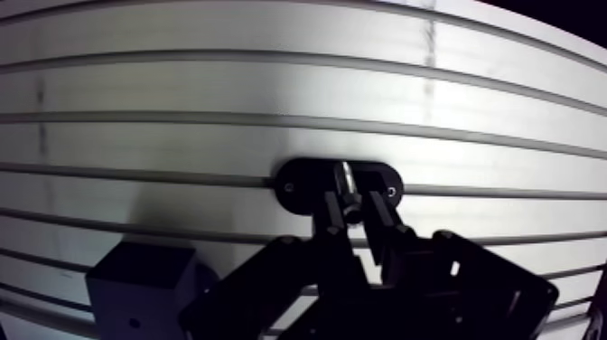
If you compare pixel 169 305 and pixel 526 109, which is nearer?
pixel 169 305

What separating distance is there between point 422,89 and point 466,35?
6.8cm

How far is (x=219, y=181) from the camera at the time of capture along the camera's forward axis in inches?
11.20

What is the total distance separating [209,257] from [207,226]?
30 millimetres

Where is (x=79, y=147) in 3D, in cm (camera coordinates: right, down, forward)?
(-18.8, -2.3, 26.7)

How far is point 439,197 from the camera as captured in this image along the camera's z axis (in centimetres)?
28.6

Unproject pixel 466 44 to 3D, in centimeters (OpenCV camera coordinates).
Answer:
(15.2, -11.1, 25.7)

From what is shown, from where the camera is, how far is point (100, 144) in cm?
26.7

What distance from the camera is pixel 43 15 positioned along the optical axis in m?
0.241

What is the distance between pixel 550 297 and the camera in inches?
3.43

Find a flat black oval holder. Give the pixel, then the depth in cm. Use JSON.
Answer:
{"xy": [294, 188], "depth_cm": 27.1}

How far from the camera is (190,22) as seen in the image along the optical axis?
0.249 metres

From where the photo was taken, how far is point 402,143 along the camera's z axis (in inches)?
10.78

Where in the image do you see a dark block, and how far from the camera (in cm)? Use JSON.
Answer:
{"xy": [140, 283], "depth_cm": 22.5}

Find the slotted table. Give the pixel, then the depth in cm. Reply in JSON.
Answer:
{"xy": [181, 89], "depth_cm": 26.0}

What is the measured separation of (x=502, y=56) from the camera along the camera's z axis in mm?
259

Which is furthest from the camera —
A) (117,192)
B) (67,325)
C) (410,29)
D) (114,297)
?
(67,325)

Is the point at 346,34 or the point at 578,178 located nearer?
the point at 346,34

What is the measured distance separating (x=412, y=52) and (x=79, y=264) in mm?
367

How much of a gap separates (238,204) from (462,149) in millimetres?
199
